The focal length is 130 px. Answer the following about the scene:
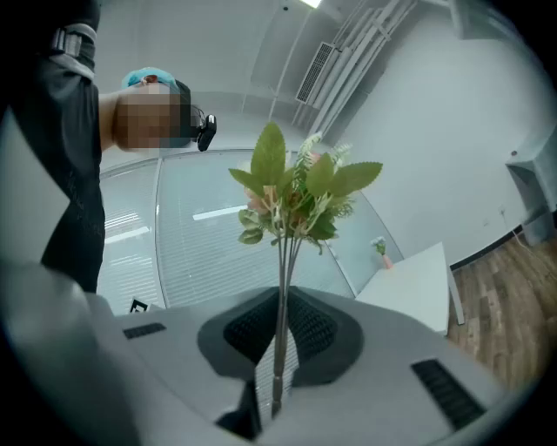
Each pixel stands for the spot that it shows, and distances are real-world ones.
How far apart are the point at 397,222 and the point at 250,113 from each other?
2711 mm

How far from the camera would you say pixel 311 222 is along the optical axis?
10.9cm

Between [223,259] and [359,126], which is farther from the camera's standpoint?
[359,126]

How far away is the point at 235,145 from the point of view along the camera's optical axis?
127.9 centimetres

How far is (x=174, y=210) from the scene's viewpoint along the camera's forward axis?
2.380 ft

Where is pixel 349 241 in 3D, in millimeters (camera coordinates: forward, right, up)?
(1143, 657, -193)

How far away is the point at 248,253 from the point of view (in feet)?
2.536

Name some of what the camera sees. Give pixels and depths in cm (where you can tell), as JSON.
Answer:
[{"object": "blooms", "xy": [291, 196], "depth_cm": 11.0}, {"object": "table", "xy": [418, 280]}, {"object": "thin stems", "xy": [280, 297], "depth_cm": 9.6}]

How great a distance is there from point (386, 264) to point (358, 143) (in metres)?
1.683

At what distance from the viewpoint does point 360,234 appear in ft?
4.158

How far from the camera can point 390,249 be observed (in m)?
1.334

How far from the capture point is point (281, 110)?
1855mm

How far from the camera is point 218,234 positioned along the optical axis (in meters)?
0.761

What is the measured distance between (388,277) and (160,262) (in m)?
1.559

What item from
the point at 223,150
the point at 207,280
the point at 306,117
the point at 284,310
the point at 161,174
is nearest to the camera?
the point at 284,310

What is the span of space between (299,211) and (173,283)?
0.783m

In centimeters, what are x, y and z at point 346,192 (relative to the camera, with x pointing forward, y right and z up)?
(10.3, 5.7, 2.5)

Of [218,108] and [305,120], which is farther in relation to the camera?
[305,120]
